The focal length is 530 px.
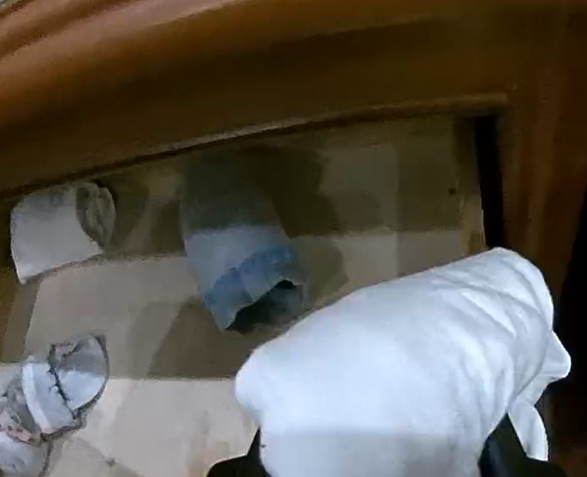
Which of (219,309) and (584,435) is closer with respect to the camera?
(219,309)

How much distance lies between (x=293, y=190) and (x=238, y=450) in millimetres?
159

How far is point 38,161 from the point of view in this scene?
0.189 m

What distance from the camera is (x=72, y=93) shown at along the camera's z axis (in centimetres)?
11.2

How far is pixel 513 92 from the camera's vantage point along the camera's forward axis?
0.139 metres

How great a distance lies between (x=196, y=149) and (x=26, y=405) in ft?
0.721

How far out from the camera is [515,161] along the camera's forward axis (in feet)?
0.549

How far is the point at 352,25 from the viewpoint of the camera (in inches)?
3.61

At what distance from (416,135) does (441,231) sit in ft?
0.238

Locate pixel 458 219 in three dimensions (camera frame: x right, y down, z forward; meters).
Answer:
(0.091, -0.011, 0.281)

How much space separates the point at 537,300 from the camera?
114mm

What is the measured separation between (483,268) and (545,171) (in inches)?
2.63

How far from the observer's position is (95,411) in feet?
0.992

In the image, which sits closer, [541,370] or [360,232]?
[541,370]

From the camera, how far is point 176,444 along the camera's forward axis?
0.273m

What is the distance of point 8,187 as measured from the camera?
21.0cm

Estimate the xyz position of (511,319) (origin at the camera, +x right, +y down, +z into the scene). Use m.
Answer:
(0.047, 0.017, 0.105)

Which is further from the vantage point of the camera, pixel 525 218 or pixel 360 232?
pixel 360 232

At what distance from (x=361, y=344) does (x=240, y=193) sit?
198 mm

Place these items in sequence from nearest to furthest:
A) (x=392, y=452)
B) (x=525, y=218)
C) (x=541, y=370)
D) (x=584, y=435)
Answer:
(x=392, y=452) → (x=541, y=370) → (x=525, y=218) → (x=584, y=435)

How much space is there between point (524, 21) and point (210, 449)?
248mm

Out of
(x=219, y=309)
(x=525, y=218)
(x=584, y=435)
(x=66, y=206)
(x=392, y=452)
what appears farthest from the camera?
(x=584, y=435)

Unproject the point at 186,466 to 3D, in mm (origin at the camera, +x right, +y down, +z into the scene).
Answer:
(-62, 122, 264)
